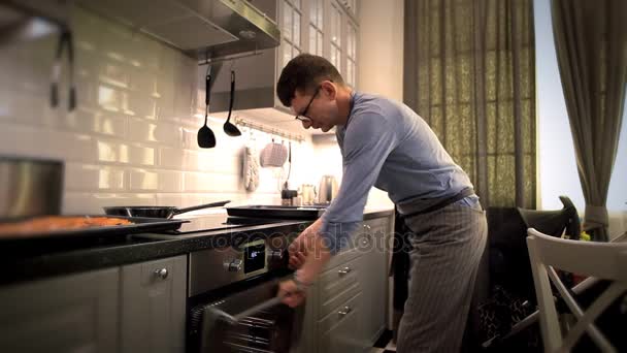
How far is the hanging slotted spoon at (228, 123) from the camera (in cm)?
179.8
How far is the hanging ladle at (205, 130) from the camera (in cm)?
173.2
